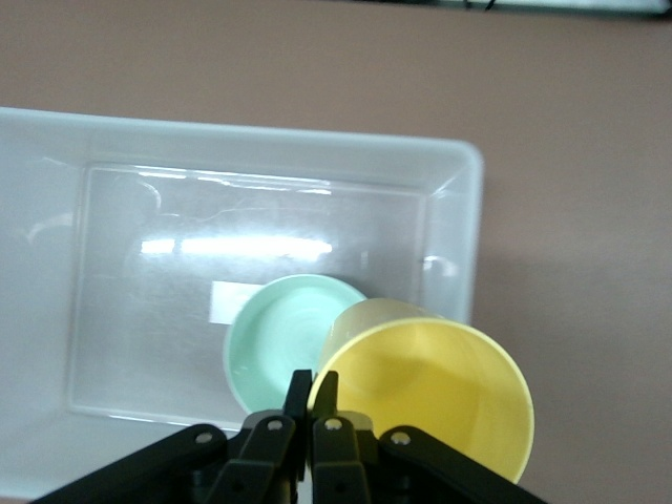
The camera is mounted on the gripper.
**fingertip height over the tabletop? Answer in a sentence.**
The tool tip's height over the tabletop is 17.7 centimetres.

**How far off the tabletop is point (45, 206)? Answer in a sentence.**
Relative to the tabletop, the height of point (45, 206) is 3.4 centimetres.

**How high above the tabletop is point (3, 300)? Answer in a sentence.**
Point (3, 300) is 6.0 centimetres above the tabletop.

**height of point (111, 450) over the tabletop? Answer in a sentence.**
Measured up from the tabletop, point (111, 450) is at 4.2 centimetres.

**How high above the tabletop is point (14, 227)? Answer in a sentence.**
Relative to the tabletop, the height of point (14, 227) is 5.7 centimetres.

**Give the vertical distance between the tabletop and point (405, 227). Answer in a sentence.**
Point (405, 227) is 0.0 centimetres above the tabletop.

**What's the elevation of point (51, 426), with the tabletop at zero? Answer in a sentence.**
Point (51, 426) is 2.3 centimetres above the tabletop.

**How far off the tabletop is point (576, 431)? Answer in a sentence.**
Relative to the tabletop, the height of point (576, 431) is 0.0 centimetres.

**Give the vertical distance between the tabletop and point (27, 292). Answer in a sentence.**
Relative to the tabletop, the height of point (27, 292) is 4.2 centimetres.

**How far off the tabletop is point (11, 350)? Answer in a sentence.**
Measured up from the tabletop, point (11, 350) is at 5.0 centimetres.

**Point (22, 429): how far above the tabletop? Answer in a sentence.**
Relative to the tabletop, the height of point (22, 429) is 4.1 centimetres.

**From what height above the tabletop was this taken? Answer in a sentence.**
The camera is 34.1 centimetres above the tabletop.

